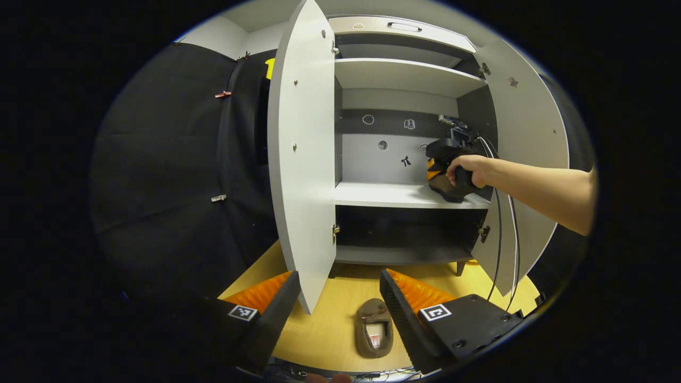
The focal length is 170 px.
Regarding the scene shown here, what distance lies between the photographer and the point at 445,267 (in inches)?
19.82

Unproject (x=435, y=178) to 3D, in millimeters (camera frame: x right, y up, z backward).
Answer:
(287, 49, -452)

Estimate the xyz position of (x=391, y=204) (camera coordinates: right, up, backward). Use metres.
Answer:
(0.125, -0.032, -0.404)

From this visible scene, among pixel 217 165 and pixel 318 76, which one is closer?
pixel 318 76

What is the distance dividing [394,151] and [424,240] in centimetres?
39.7

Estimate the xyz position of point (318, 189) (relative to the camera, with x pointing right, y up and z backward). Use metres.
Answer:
(-0.038, 0.008, -0.296)

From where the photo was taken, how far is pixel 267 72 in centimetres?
68.0

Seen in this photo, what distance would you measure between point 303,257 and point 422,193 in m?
0.396

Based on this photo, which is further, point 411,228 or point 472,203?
point 411,228

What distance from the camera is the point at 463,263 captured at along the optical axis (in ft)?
1.391

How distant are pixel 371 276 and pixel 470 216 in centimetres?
42.4

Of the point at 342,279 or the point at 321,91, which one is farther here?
the point at 342,279

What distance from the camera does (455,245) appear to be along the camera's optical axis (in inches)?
18.38

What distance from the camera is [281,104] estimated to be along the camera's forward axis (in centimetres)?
14.5

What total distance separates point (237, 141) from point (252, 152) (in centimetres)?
12.5

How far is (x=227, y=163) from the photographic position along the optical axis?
2.481ft

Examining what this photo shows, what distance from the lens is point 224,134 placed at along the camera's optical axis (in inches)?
28.41

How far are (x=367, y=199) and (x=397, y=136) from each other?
35.6cm

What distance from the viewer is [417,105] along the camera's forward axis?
1.798 feet

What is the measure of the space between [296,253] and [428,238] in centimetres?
51.0

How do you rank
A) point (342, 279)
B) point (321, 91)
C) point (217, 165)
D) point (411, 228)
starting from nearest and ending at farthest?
1. point (321, 91)
2. point (342, 279)
3. point (411, 228)
4. point (217, 165)

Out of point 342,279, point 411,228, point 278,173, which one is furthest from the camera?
point 411,228

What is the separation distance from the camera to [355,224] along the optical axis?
2.216ft
